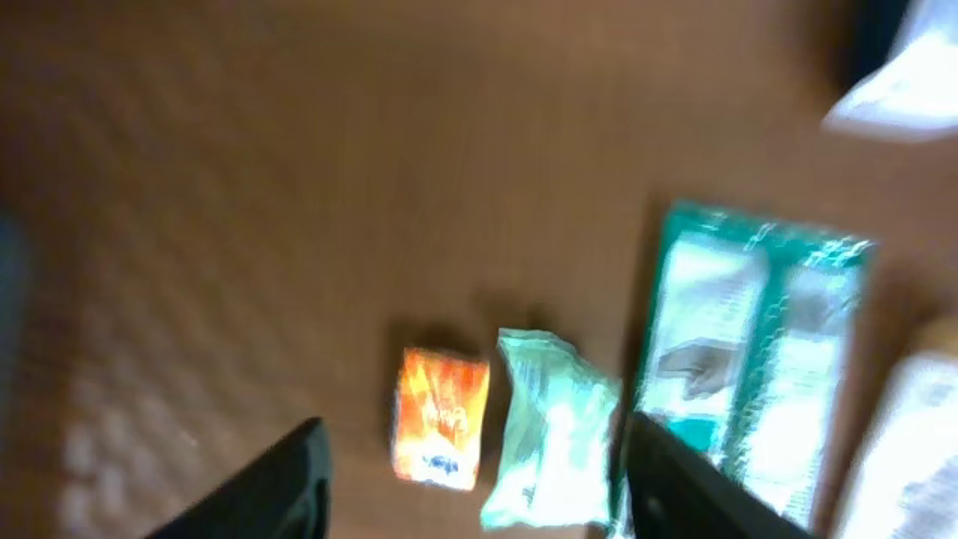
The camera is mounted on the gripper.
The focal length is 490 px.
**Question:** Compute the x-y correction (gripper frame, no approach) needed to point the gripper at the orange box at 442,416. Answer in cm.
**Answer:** 2 to the left; 13 down

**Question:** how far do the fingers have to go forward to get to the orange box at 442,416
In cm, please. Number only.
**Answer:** 15

